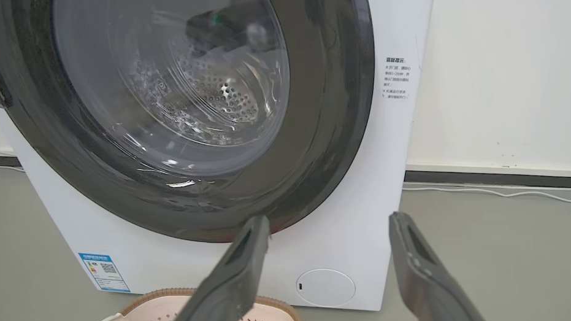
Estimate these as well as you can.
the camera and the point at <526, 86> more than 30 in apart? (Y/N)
Y
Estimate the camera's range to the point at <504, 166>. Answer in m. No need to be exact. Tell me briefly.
The point at <504, 166> appears at a camera distance of 1.14 m.
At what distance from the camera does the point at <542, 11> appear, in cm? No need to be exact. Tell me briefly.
The point at <542, 11> lies at roughly 88 cm from the camera.
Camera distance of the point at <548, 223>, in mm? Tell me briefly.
The camera sees the point at <548, 223> at a depth of 882 mm.
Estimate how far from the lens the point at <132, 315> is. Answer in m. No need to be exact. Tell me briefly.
The point at <132, 315> is at a depth of 0.52 m.
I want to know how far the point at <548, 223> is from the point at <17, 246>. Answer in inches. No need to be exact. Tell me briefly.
Measured in 3D, the distance from the point at <548, 223> to the point at <17, 246> is 66 in.
